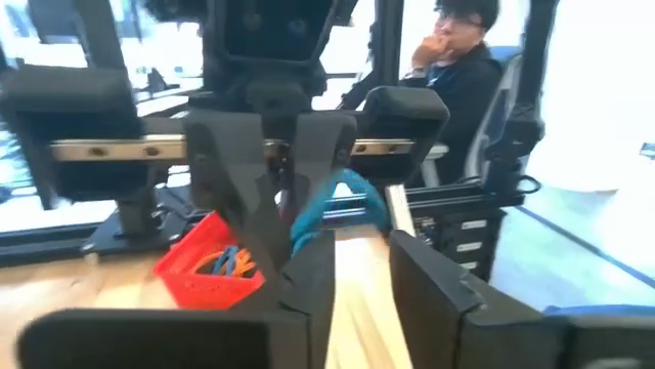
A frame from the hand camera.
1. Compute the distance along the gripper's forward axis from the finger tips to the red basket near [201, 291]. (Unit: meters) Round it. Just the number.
0.19
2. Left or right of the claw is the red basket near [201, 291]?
left
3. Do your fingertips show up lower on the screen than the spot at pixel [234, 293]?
no
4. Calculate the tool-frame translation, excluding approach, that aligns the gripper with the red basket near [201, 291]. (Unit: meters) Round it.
left 0.15, then down 0.16
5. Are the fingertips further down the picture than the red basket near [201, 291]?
no
